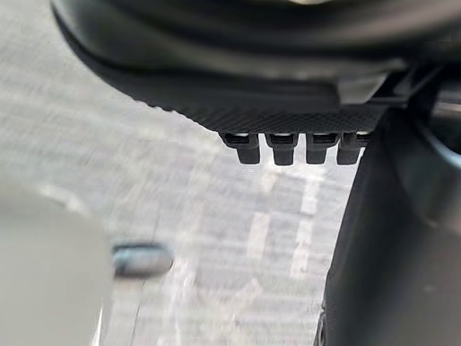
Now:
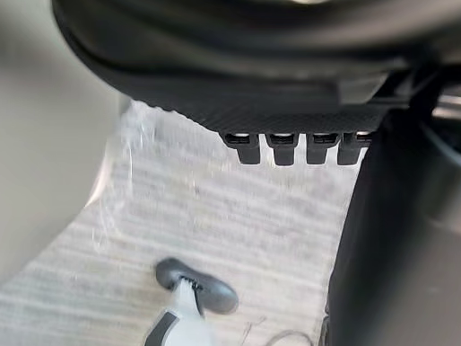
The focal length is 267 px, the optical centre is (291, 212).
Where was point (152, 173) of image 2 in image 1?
[195, 318]
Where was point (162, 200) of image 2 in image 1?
[207, 342]
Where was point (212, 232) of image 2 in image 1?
out of view
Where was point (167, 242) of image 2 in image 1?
out of view
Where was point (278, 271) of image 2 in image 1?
out of view
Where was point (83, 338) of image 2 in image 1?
out of view
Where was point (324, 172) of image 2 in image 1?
hidden
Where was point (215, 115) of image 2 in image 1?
on the gripper
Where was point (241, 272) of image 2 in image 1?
out of view
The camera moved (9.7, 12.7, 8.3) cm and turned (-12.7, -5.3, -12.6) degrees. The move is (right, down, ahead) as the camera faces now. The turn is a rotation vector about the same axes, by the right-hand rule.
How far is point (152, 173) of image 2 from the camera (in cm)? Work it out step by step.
Same point in image 1: (195, 318)
Lens distortion: small
With the camera's turn undone = (195, 318) rotated by (12.7, 5.3, 12.6) degrees = (213, 234)
Shift in x = 213 - 152 = 61 px
Pixels from centre = 213 - 291 = -78 px
Depth = (focal length * move right - pixels from centre * move ahead) / shift = (267 * 9.7 - (-78) * 8.3) / 61 = (2589.9 - (-647.4)) / 61 = 3237.3 / 61 = 53.1 cm
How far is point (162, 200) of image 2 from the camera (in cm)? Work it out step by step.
Same point in image 1: (207, 342)
Lens distortion: small
With the camera's turn undone = (207, 342) rotated by (12.7, 5.3, 12.6) degrees = (221, 257)
Shift in x = 221 - 162 = 59 px
Pixels from centre = 221 - 291 = -70 px
Depth = (focal length * move right - pixels from centre * move ahead) / shift = (267 * 9.7 - (-70) * 8.3) / 59 = (2589.9 - (-581)) / 59 = 3170.9 / 59 = 53.7 cm
